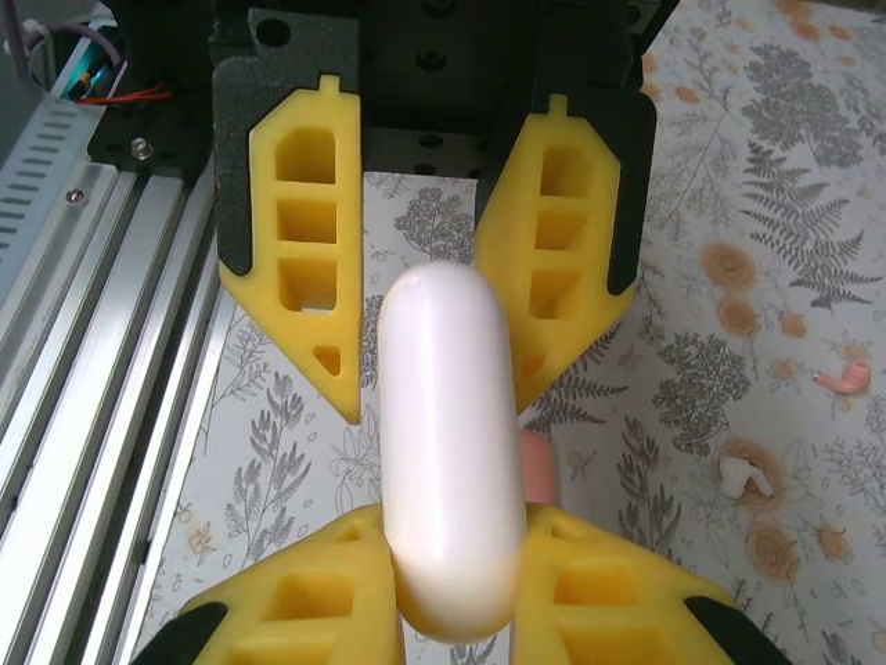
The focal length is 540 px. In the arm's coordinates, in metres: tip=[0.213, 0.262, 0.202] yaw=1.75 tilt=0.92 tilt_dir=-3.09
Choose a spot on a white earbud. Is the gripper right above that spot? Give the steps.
White earbud: at (741, 475)
Where the gripper would land: (453, 538)
Gap right in the image ≈ 0.189 m
Gap up in the image ≈ 0.051 m
Image right, in the arm's axes = (cos(yaw), sin(yaw)) = (cos(1.75), sin(1.75)) = (-0.178, 0.984)
Image up, in the arm's axes = (-sin(yaw), cos(yaw)) = (-0.984, -0.178)
Move = gap right × image right + gap up × image up = 0.189 × (-0.178, 0.984) + 0.051 × (-0.984, -0.178) = (-0.084, 0.177) m
Target = tip + move = (0.213, 0.262) + (-0.084, 0.177) = (0.129, 0.439) m
Length of the move = √((-0.084)² + 0.177²) = 0.196 m
Lined up (within 0.02 m)? 0.196 ≥ 0.02, so no
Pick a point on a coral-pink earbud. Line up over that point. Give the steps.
Coral-pink earbud: at (845, 381)
Where the gripper would land: (453, 538)
Gap right in the image ≈ 0.281 m
Gap up in the image ≈ 0.111 m
Image right, in the arm's axes = (cos(yaw), sin(yaw)) = (cos(1.75), sin(1.75)) = (-0.178, 0.984)
Image up, in the arm's axes = (-sin(yaw), cos(yaw)) = (-0.984, -0.178)
Move = gap right × image right + gap up × image up = 0.281 × (-0.178, 0.984) + 0.111 × (-0.984, -0.178) = (-0.159, 0.257) m
Target = tip + move = (0.213, 0.262) + (-0.159, 0.257) = (0.054, 0.519) m
Length of the move = √((-0.159)² + 0.257²) = 0.302 m
Lined up before moving (within 0.02 m)? 0.302 ≥ 0.02, so no
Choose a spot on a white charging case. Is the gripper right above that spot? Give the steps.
White charging case: at (450, 416)
Where the gripper would land: (453, 538)
Gap right in the image ≈ -0.005 m
Gap up in the image ≈ 0.014 m
Image right, in the arm's axes = (cos(yaw), sin(yaw)) = (cos(1.75), sin(1.75)) = (-0.178, 0.984)
Image up, in the arm's axes = (-sin(yaw), cos(yaw)) = (-0.984, -0.178)
Move = gap right × image right + gap up × image up = -0.005 × (-0.178, 0.984) + 0.014 × (-0.984, -0.178) = (-0.013, -0.007) m
Target = tip + move = (0.213, 0.262) + (-0.013, -0.007) = (0.200, 0.255) m
Length of the move = √((-0.013)² + (-0.007)²) = 0.015 m
Lined up (within 0.02 m)? 0.015 < 0.02, so yes
